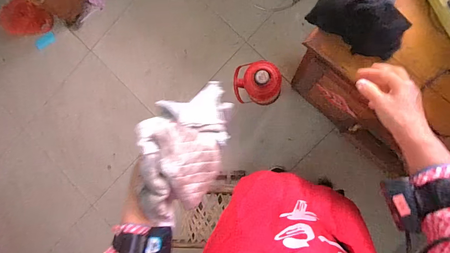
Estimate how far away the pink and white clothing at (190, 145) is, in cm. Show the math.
Opposite edges: (171, 101), (171, 227)
True size ~ 21.7 cm
Size in the image = 227 - 101 = 126 px
Focal length ~ 290 px
Depth = focal length * true size / size in the image = 290 * 21.7 / 126 = 49.9 cm
